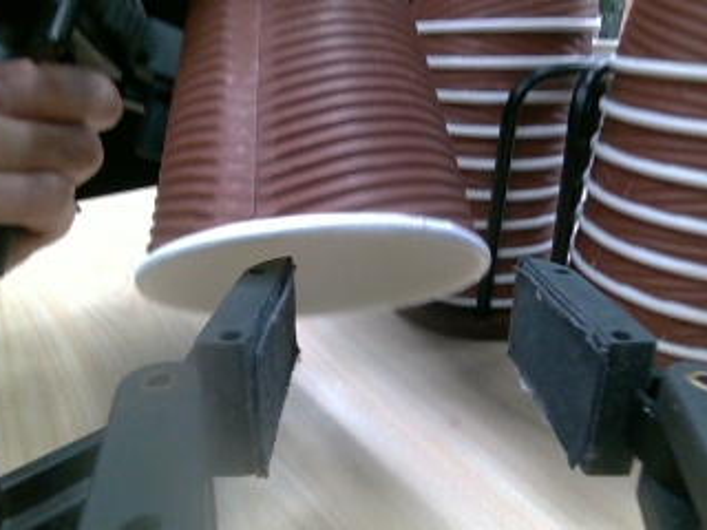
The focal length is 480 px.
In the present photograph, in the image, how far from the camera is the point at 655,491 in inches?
2.71

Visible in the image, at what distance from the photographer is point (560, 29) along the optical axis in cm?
19.0

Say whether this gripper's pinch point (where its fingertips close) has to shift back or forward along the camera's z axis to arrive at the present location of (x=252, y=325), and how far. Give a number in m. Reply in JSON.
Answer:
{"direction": "back", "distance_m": 0.039}

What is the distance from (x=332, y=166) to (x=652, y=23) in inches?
4.50

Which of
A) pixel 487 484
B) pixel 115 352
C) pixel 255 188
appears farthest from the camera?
pixel 115 352

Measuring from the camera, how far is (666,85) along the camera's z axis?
14.1cm

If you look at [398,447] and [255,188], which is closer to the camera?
[255,188]

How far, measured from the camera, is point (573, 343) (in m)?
0.081

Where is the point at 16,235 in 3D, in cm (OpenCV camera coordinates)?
(-10.5, -0.9, 15.0)

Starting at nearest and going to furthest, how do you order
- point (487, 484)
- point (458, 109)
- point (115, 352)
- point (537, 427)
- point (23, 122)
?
point (23, 122), point (487, 484), point (537, 427), point (458, 109), point (115, 352)

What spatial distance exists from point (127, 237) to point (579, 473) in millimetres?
336

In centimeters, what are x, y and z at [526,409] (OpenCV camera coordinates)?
(7.2, 6.0, 19.7)

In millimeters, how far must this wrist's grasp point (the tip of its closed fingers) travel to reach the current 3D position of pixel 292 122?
49

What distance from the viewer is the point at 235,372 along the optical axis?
0.070 metres

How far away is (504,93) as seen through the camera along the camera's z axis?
0.647 feet

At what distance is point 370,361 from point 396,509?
7.9 cm

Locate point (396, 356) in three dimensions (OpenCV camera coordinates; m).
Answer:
(0.021, 0.044, 0.232)

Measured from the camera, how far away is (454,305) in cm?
24.8

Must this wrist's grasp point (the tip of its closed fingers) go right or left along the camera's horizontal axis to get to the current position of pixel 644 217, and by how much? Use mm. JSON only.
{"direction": "right", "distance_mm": 83}

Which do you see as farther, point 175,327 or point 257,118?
point 175,327

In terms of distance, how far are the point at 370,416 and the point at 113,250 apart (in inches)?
9.62

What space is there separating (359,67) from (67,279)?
0.888 ft

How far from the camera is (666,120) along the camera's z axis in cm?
14.1

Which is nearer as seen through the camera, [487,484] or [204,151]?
[204,151]

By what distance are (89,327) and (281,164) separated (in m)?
0.199

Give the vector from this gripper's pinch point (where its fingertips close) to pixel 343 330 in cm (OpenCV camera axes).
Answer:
(-1.6, 2.8, 14.0)

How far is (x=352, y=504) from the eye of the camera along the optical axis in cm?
16.1
